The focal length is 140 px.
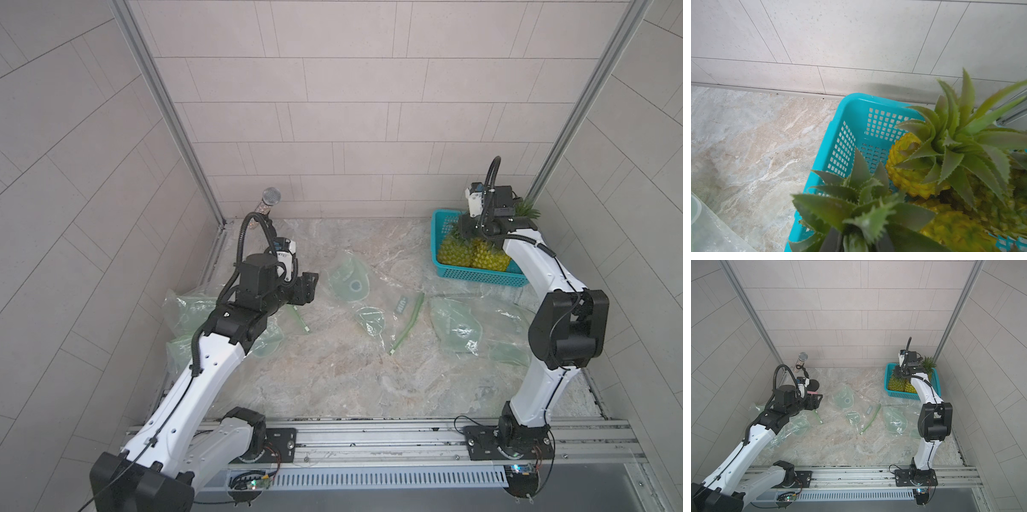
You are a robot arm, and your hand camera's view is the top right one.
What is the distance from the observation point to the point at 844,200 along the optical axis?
0.078m

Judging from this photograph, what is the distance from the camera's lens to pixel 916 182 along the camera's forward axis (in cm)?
19.1

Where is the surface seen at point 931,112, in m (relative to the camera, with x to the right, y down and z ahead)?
(0.072, -0.012, 0.143)

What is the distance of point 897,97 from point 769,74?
0.337 meters

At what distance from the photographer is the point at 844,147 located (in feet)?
0.892

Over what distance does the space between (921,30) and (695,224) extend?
542mm

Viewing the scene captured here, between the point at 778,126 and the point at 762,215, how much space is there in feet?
0.609

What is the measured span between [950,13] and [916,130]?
18.0 cm

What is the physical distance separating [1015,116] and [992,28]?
22.6cm

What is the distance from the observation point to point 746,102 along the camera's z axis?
1.280 feet

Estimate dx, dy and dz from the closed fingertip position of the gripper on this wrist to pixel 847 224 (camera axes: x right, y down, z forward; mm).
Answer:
(-5, -8, -22)

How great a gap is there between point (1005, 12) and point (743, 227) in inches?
21.47

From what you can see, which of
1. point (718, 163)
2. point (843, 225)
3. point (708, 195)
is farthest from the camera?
point (718, 163)

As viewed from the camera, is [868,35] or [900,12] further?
[868,35]

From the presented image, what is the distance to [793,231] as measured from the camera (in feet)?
0.572

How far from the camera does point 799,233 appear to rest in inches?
6.81

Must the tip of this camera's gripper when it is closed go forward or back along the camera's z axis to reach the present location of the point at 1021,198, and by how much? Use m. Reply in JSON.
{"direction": "forward", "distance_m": 0.055}

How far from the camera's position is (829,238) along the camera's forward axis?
2.47 inches

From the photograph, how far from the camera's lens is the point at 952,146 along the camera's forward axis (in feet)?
0.419

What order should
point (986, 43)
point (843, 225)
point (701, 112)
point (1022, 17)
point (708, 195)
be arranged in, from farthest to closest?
point (701, 112) → point (708, 195) → point (986, 43) → point (1022, 17) → point (843, 225)

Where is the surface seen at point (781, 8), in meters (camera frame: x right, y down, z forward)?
(-0.124, -0.174, 0.231)

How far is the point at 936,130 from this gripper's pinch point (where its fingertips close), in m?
0.105

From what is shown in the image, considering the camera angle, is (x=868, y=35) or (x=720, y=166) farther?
(x=720, y=166)

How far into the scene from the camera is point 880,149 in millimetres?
326

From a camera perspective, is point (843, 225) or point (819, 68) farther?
point (819, 68)

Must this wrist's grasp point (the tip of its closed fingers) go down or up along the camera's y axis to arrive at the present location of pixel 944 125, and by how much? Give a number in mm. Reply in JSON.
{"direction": "up", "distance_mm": 55}

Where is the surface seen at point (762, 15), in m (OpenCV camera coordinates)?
(-0.163, -0.173, 0.245)
